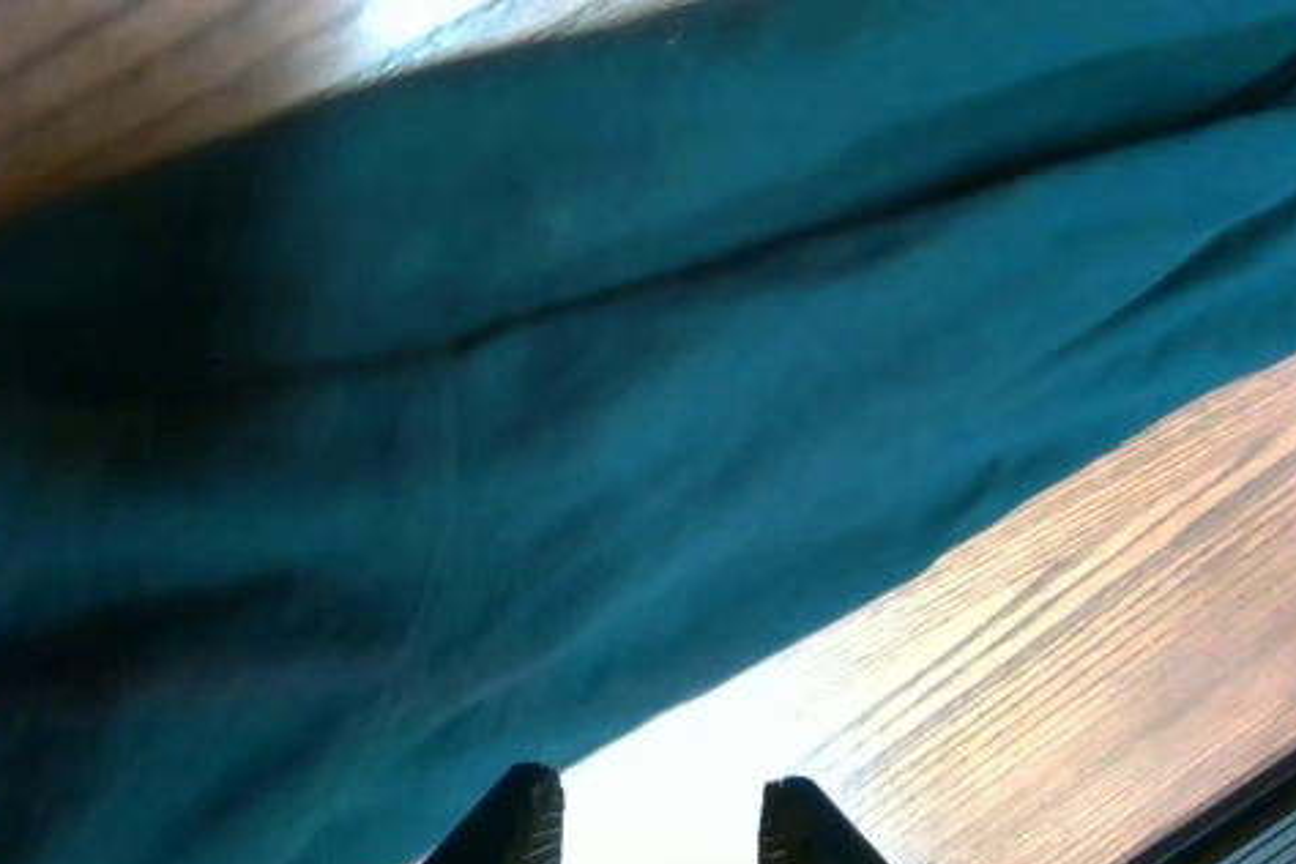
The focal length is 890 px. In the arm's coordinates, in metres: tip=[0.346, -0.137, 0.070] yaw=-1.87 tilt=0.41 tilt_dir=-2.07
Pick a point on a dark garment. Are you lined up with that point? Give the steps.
Dark garment: at (340, 463)
Spot straight below the gripper: (506, 509)
Gap right in the image ≈ -0.024 m
Gap up in the image ≈ 0.014 m
Image right, in the arm's axes = (cos(yaw), sin(yaw)) = (cos(-1.87), sin(-1.87)) = (-0.295, -0.956)
Image up, in the arm's axes = (-sin(yaw), cos(yaw)) = (0.956, -0.295)
Move = gap right × image right + gap up × image up = -0.024 × (-0.295, -0.956) + 0.014 × (0.956, -0.295) = (0.020, 0.019) m
Target = tip + move = (0.346, -0.137) + (0.020, 0.019) = (0.366, -0.118) m
Distance to move = √(0.020² + 0.019²) = 0.028 m
Lined up (within 0.02 m)? 0.028 ≥ 0.02, so no
